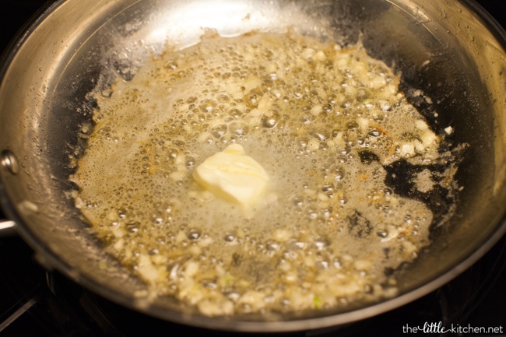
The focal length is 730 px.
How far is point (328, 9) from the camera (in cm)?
46.4
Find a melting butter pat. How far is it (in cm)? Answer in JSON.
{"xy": [232, 175], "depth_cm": 36.9}
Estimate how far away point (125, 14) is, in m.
0.447
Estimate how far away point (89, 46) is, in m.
0.431
